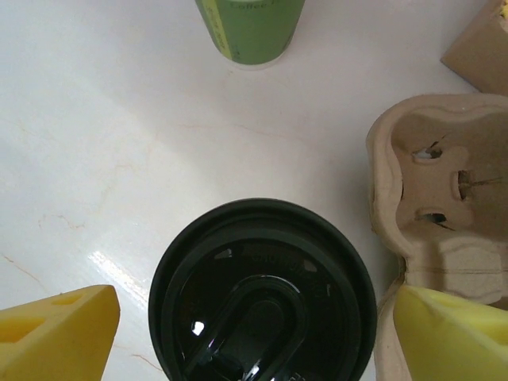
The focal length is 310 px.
If a background remover erased everything farther away than the nearer of the carrier seen at (444, 182) and the black lid seen at (262, 294), would the carrier seen at (444, 182) survive?
(a) no
(b) yes
-> a
Turning the photo upside down by flipping it top to bottom, on which side would the carrier seen at (444, 182) appear, right or left?
(a) right
(b) left
-> a
If a divider is placed between the black lid seen at (262, 294) and the carrier seen at (444, 182), on which side of it in the image does the black lid seen at (262, 294) end up, left or right?
(a) right
(b) left
-> b
